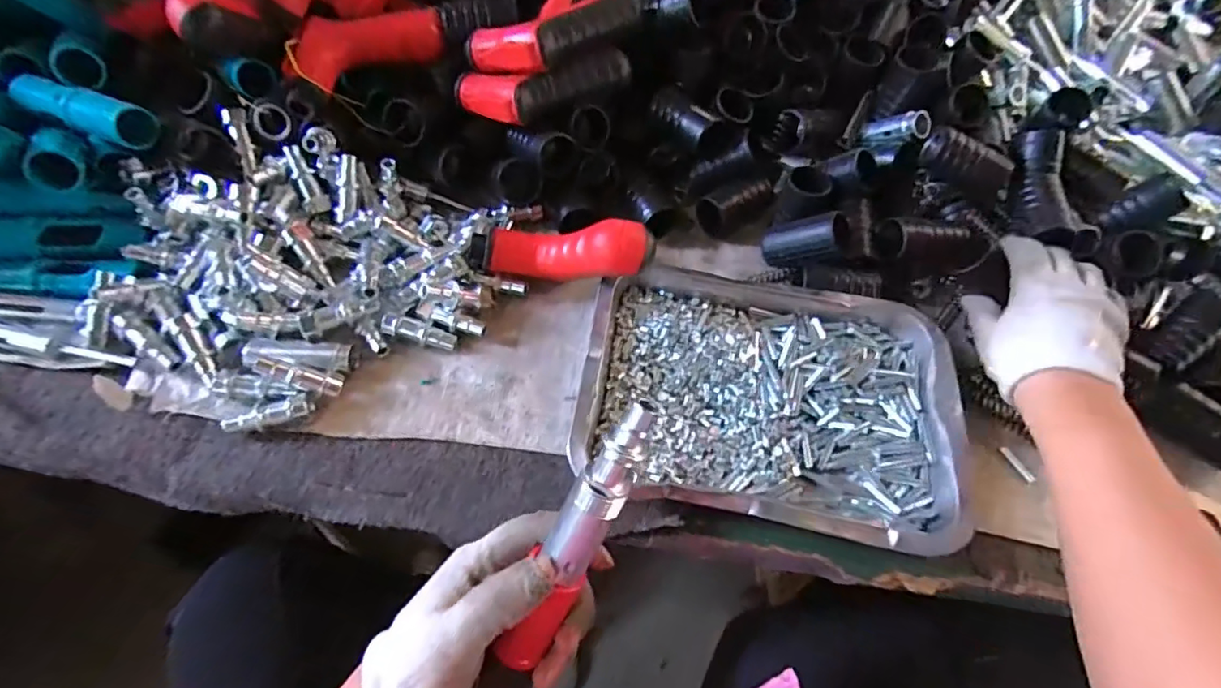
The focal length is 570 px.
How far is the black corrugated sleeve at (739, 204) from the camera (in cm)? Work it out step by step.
Endpoints: (700, 227), (770, 182)
Real size ≈ 7.2 cm
Apparent size = sqrt((770 - 700)^2 + (227 - 182)^2) = 83 px
Distance = focal length * real size / apparent size = 570 * 7.2 / 83 = 49.4 cm
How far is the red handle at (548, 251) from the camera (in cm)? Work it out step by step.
Endpoints: (475, 258), (652, 245)
Real size ≈ 12.8 cm
Apparent size = sqrt((652 - 475)^2 + (258 - 245)^2) = 177 px
Distance = focal length * real size / apparent size = 570 * 12.8 / 177 = 41.2 cm
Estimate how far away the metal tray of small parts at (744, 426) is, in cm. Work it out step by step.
Endpoints: (584, 365), (967, 442)
Real size ≈ 26.6 cm
Apparent size = sqrt((967 - 584)^2 + (442 - 365)^2) = 391 px
Distance = focal length * real size / apparent size = 570 * 26.6 / 391 = 38.8 cm
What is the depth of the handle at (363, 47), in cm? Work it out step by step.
Endpoints: (286, 59), (444, 45)
Real size ≈ 12.5 cm
Apparent size = sqrt((444 - 286)^2 + (59 - 45)^2) = 159 px
Distance = focal length * real size / apparent size = 570 * 12.5 / 159 = 44.8 cm
